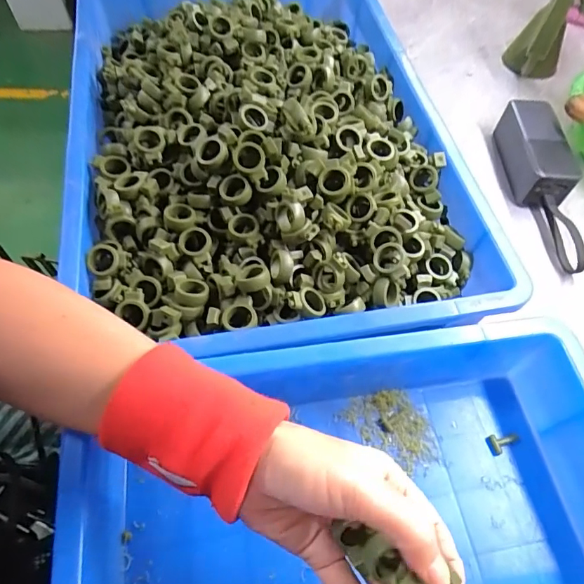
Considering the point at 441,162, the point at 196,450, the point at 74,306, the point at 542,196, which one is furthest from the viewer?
the point at 542,196

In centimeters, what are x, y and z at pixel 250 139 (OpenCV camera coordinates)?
(-3.6, -13.0, 39.0)

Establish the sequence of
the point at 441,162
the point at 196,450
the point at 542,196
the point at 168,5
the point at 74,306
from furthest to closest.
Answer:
1. the point at 168,5
2. the point at 542,196
3. the point at 441,162
4. the point at 74,306
5. the point at 196,450

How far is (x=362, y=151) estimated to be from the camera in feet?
1.356

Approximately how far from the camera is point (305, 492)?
220 mm

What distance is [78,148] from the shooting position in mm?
441

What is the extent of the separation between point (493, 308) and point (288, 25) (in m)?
0.403

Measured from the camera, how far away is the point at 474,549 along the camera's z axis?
0.327 metres

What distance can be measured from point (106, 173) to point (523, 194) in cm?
44.1

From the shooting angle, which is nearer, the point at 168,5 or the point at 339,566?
the point at 339,566

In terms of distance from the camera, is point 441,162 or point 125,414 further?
point 441,162

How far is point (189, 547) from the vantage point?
1.035ft

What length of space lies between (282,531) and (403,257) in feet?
0.743

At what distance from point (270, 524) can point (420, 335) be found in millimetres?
176

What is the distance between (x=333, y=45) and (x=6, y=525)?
0.579m

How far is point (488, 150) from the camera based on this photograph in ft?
1.925

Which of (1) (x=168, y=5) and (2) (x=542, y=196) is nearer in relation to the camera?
(2) (x=542, y=196)

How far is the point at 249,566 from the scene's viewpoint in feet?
1.021

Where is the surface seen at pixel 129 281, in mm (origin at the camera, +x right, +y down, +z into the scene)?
(-136, -8, 376)

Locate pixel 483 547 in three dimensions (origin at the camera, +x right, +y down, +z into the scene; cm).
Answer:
(14.4, 19.2, 32.7)

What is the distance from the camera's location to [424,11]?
744mm

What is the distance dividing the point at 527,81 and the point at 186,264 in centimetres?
57.4

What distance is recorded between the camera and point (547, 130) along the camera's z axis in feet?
1.720
